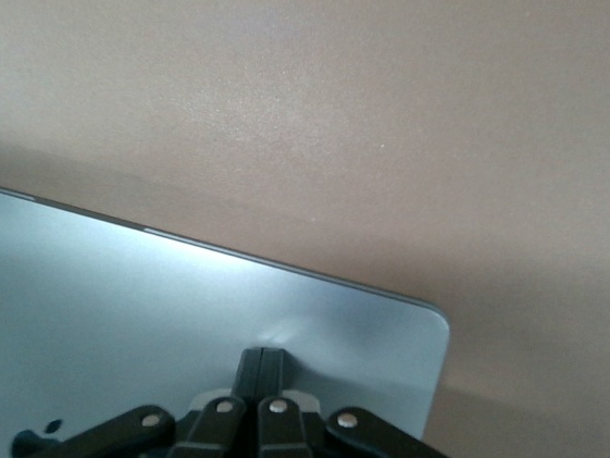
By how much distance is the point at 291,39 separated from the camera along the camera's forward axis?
0.166m

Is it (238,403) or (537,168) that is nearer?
(238,403)

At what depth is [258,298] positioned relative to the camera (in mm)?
166

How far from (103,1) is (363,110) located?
121 millimetres

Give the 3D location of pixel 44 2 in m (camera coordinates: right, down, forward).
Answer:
(-0.115, -0.100, 0.179)

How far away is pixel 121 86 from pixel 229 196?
0.222 ft

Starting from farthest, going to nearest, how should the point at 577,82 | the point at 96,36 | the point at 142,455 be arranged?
the point at 96,36 → the point at 577,82 → the point at 142,455

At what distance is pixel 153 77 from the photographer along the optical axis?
17.4 cm

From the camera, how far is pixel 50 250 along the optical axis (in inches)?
6.97

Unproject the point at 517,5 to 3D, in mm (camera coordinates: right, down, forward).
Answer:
(78, -82, 155)

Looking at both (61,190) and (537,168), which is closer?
(537,168)

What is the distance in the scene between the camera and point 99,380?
0.177 meters

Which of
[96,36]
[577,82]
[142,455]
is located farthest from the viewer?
[96,36]

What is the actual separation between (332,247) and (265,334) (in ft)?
0.142

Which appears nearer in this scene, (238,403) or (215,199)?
(238,403)

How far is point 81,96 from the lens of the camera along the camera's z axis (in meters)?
0.179

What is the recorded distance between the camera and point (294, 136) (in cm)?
16.8

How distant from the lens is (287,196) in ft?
0.555

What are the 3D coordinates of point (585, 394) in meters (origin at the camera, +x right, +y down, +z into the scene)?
(0.104, 0.062, 0.159)

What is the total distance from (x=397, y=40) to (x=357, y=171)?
0.171 ft

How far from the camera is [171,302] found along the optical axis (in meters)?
0.171

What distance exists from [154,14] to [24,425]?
189mm
